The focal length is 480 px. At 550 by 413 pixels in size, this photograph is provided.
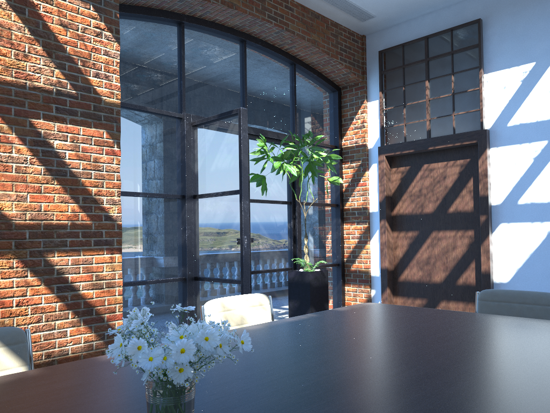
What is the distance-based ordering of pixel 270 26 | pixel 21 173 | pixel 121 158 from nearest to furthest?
pixel 21 173, pixel 121 158, pixel 270 26

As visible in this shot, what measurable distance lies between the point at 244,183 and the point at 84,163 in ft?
4.52

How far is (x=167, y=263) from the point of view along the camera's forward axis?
4.71 m

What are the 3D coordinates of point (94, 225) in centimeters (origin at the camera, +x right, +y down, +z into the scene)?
(-140, 0, 369)

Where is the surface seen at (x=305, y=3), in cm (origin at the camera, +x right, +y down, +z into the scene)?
(36, -261, 559)

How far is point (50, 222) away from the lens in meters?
3.45

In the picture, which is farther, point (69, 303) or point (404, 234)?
point (404, 234)

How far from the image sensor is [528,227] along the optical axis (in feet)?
16.8

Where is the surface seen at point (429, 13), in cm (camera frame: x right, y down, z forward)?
(192, -262, 589)

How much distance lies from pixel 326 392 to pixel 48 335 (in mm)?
2692

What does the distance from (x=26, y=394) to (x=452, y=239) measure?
17.0 ft

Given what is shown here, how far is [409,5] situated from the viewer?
568 cm

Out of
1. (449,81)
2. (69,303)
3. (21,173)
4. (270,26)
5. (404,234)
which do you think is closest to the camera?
(21,173)

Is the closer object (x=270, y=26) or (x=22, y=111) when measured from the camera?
(x=22, y=111)

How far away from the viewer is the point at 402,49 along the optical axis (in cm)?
608

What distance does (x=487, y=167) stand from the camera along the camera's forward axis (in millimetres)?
5321

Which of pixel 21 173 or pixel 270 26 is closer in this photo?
pixel 21 173

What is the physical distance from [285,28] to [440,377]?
4.72 meters

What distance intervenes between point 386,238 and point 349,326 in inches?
155

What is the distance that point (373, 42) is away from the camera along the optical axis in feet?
21.2

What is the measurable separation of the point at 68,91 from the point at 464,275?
181 inches

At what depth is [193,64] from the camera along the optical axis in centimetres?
501

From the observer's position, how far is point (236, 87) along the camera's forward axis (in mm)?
5435
